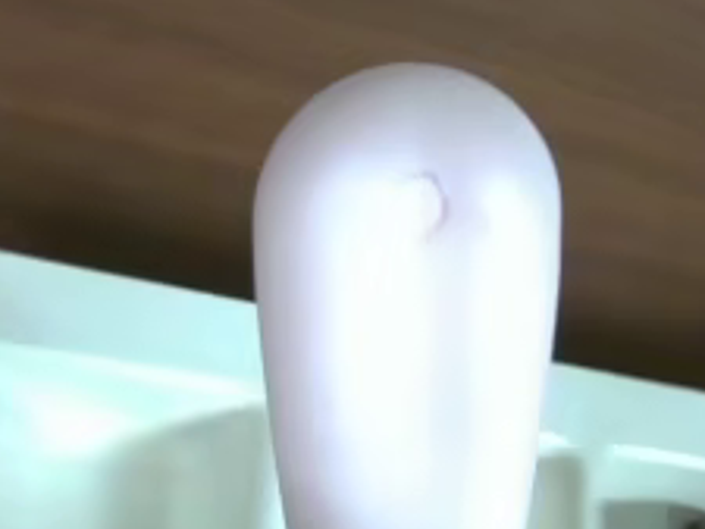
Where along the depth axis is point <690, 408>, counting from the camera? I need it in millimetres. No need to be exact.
Looks like 271 millimetres.
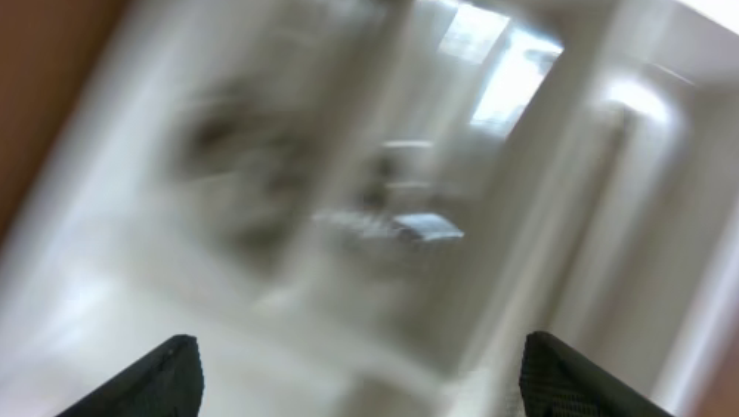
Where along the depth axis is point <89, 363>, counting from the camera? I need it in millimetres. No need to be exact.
Looks like 263 millimetres.
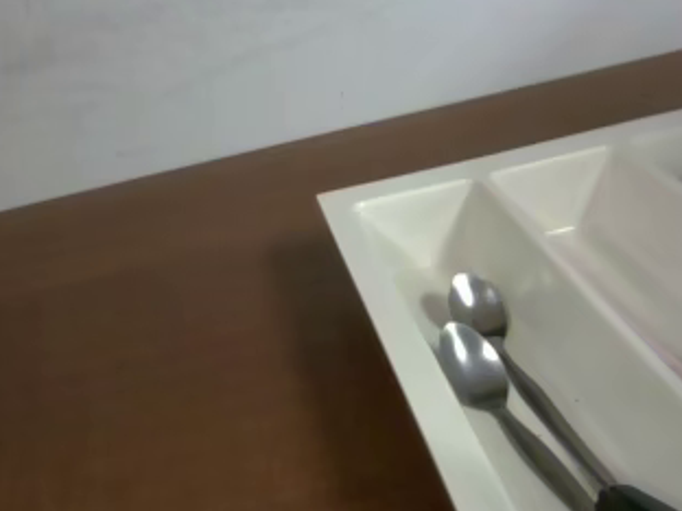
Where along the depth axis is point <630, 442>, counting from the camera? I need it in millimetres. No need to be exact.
Looks like 292 millimetres.
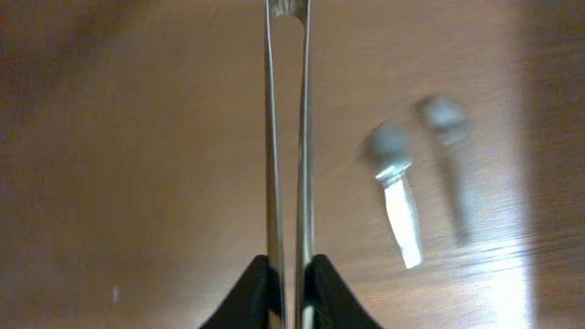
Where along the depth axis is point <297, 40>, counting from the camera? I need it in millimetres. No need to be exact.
Looks like 257 millimetres.
